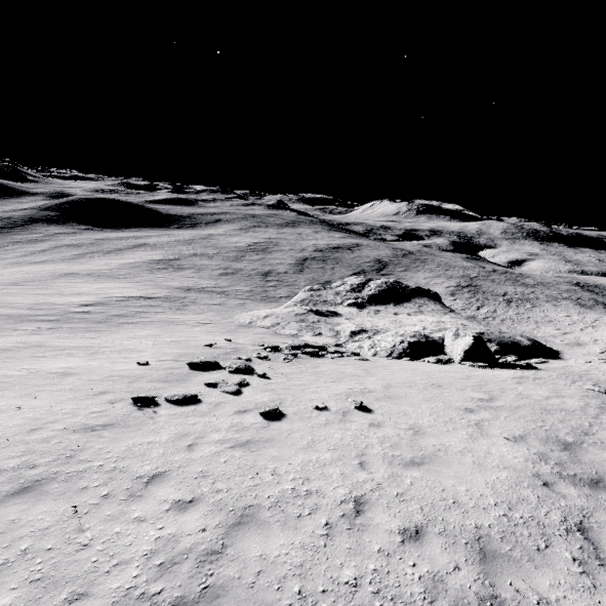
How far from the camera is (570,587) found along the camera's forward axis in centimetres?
498

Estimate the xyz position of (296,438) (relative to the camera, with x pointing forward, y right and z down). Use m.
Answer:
(8.66, -0.17, 3.61)

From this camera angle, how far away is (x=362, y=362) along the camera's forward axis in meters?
19.4

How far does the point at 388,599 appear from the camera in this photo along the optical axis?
4540 millimetres

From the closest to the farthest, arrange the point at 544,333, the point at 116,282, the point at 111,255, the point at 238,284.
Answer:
the point at 544,333 → the point at 116,282 → the point at 238,284 → the point at 111,255

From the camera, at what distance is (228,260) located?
7179cm

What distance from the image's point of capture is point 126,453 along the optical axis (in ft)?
24.3

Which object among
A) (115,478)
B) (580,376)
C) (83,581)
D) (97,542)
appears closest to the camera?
(83,581)

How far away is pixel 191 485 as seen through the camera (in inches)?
255

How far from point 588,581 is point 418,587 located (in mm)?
2745

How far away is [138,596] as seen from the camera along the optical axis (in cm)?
425

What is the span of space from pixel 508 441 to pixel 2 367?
18.5 metres

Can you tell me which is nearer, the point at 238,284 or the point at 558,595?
the point at 558,595

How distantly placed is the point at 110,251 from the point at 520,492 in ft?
286

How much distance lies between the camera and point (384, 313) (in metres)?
37.3

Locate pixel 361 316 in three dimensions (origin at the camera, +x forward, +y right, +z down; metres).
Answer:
(35.80, 6.33, 1.50)

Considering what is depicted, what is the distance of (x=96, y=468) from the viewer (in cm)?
679

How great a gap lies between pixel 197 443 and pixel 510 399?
11667 millimetres

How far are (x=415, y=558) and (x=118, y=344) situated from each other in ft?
60.7

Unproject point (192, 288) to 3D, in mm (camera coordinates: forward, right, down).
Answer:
(46556, -15815, -1978)

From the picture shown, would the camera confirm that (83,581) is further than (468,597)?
No

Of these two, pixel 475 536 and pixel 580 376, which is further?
pixel 580 376

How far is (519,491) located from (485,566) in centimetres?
257
